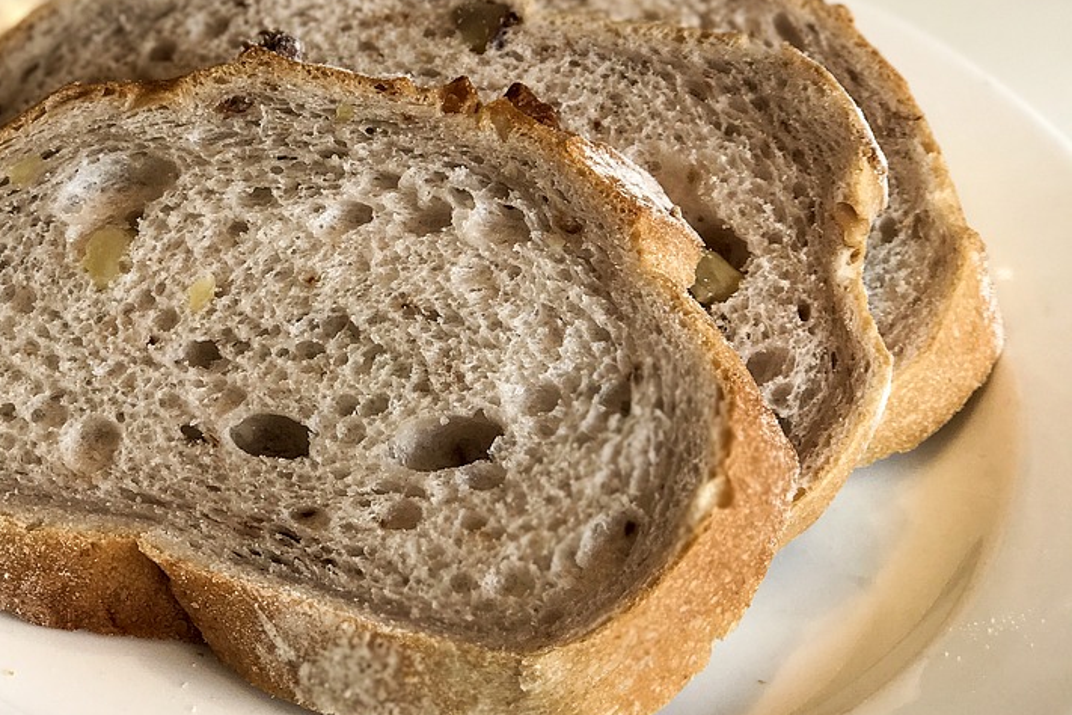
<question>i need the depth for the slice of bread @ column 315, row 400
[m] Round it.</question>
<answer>0.38 meters</answer>
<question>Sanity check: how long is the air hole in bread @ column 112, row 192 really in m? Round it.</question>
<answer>0.02 meters</answer>
